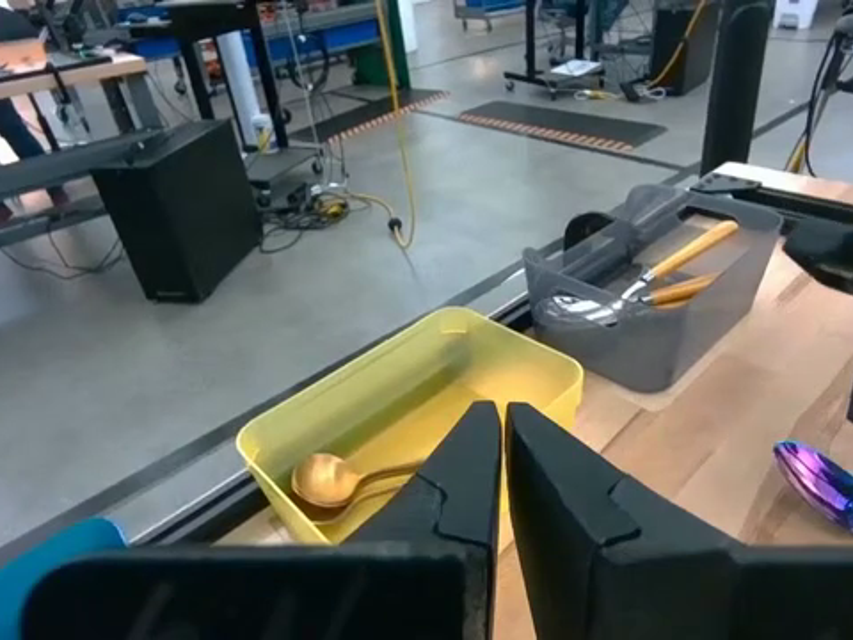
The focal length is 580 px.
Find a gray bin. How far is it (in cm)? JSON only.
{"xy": [640, 349], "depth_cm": 41.3}
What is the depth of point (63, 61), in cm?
226.4
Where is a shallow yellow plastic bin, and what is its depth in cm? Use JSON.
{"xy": [375, 415], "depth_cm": 41.0}
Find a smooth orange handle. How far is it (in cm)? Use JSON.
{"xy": [706, 240], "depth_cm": 50.5}
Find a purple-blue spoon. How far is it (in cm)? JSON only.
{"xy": [829, 488], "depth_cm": 32.2}
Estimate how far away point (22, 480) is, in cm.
157.3
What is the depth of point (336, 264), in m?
2.48
